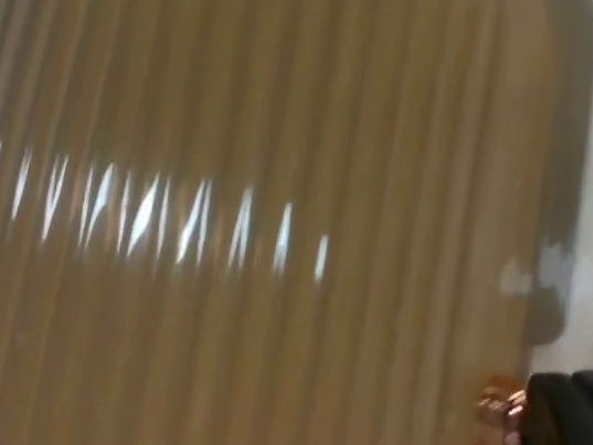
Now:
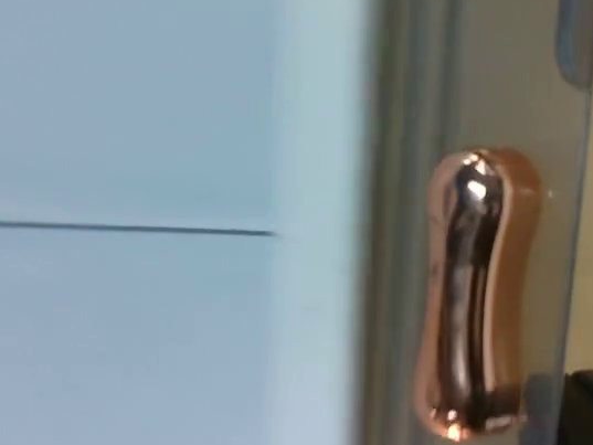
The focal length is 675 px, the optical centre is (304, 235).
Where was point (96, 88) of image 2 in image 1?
out of view
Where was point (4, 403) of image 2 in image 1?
out of view
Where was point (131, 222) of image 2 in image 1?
out of view
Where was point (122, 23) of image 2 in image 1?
out of view
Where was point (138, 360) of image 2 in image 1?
out of view
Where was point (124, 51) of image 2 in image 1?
out of view
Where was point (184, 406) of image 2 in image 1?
out of view
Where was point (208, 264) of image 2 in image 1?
out of view
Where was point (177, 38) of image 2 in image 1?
out of view
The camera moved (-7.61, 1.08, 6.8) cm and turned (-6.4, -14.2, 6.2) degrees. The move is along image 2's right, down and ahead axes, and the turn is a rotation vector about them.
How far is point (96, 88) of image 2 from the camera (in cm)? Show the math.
In image 1: out of view, so can't triangulate
Estimated depth: about 37.6 cm
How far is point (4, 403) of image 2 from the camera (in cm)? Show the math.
In image 1: out of view, so can't triangulate
Estimated depth: about 38.8 cm
